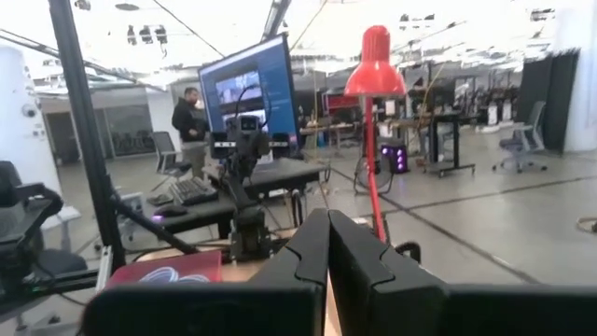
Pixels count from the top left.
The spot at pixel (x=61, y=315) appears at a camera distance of 197.0cm.
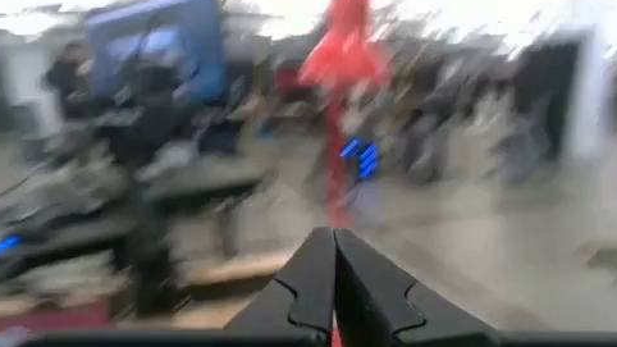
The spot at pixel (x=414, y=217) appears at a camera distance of 443.7cm.
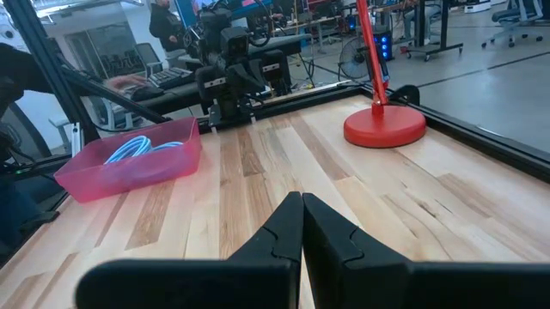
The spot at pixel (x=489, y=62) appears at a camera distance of 393.5cm.
